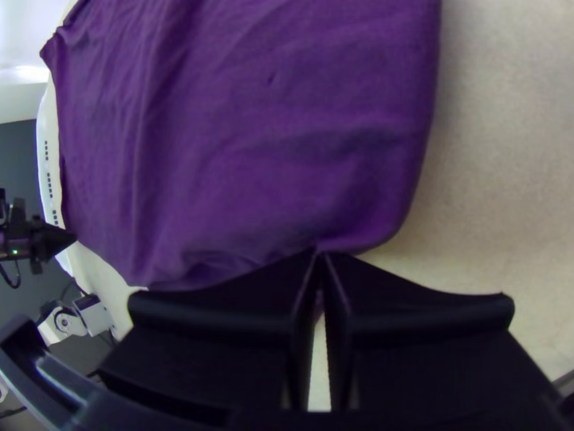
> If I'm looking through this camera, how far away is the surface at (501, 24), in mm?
roughly 57 mm
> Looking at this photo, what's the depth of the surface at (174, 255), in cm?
roughly 15.4 cm
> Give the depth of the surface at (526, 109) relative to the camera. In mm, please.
roughly 63 mm
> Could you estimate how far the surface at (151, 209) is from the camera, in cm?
roughly 16.2 cm
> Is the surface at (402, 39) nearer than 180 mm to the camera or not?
yes
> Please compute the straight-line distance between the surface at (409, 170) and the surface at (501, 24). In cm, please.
roughly 7.0 cm
